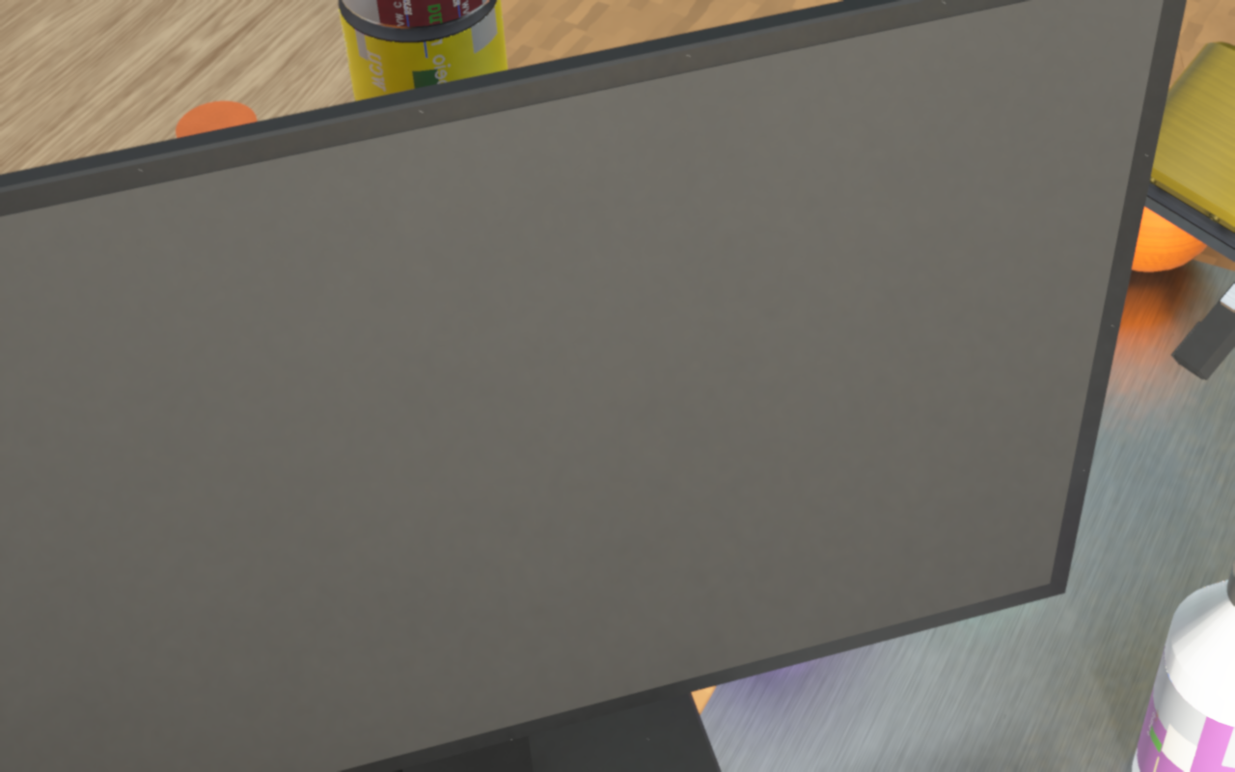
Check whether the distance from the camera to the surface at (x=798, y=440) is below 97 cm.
yes
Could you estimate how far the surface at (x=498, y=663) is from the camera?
approximately 76.2 cm
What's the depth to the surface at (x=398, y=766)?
approximately 79.3 cm
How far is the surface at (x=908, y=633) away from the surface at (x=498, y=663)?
approximately 18.6 cm
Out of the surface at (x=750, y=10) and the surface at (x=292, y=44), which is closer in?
the surface at (x=750, y=10)
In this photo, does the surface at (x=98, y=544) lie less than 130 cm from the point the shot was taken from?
yes
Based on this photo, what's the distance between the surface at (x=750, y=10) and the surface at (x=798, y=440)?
approximately 62.0 cm
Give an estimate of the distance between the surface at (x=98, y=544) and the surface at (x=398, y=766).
approximately 19.4 cm
